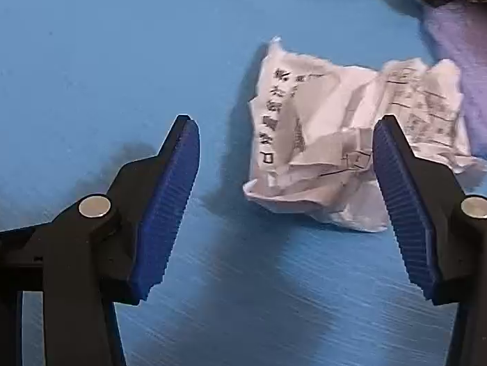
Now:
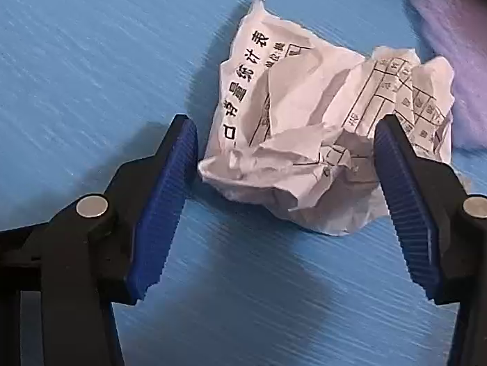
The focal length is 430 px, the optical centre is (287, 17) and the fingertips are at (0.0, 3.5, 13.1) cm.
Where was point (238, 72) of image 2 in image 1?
[268, 107]
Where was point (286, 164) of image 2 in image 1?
[315, 174]
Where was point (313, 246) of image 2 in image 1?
[345, 247]
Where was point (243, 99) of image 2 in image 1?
[275, 128]
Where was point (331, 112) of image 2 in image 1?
[355, 125]
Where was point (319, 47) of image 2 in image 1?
[335, 70]
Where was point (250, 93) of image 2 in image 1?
[281, 122]
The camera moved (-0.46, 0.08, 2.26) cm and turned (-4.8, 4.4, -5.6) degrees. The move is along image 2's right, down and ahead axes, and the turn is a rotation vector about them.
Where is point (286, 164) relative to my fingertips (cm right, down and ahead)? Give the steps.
In image 1: (315, 174)
Lens distortion: too large to triangulate
Estimated depth: about 11.3 cm
Right of the camera = (x - centre x) * depth / focal length = (286 - 287) * 11.3 / 430 = 0.0 cm
Down from the camera = (y - centre y) * depth / focal length = (164 - 17) * 11.3 / 430 = 3.9 cm
Offset = (right, down, depth) - fingertips = (0.0, 3.9, 11.3) - (0.0, 3.5, 13.1) = (0.0, 0.4, -1.8) cm
Is that point where the fingertips would close? yes
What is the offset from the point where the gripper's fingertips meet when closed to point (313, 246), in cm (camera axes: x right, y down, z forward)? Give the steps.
In image 1: (345, 247)
Lens distortion: too large to triangulate
Estimated depth: about 11.5 cm
Right of the camera: about 0.8 cm
Down from the camera: about 6.8 cm
Offset = (right, down, depth) - fingertips = (0.8, 6.8, 11.5) - (0.0, 3.5, 13.1) = (0.8, 3.3, -1.6) cm
Is that point where the fingertips would close? no
